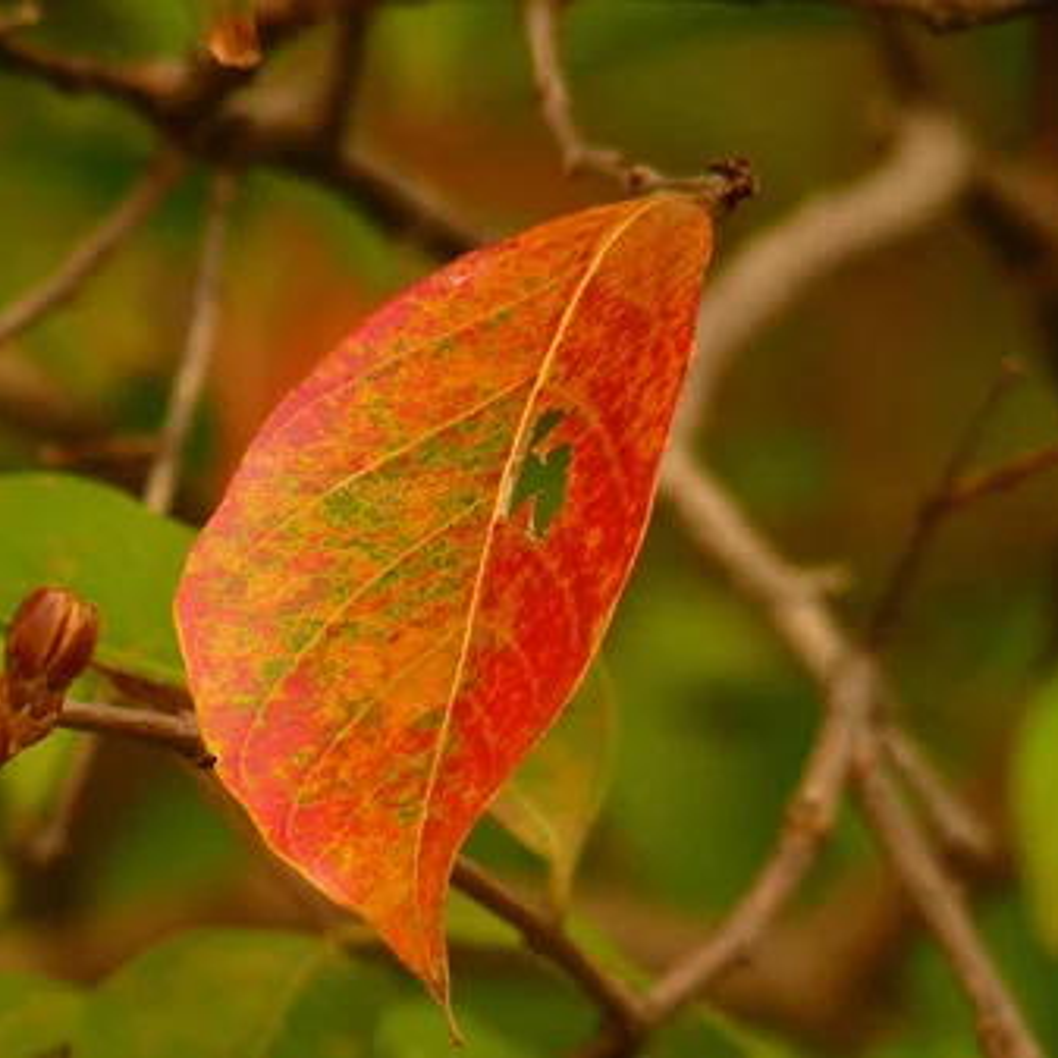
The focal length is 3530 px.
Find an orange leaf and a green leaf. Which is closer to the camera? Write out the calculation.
Orange leaf: pixel (441, 554), depth ≈ 26.5 cm
Green leaf: pixel (54, 550), depth ≈ 30.8 cm
Depths: 26.5 < 30.8
Closer: orange leaf
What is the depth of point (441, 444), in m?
0.27
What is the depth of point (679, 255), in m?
0.27
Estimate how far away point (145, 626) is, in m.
0.31
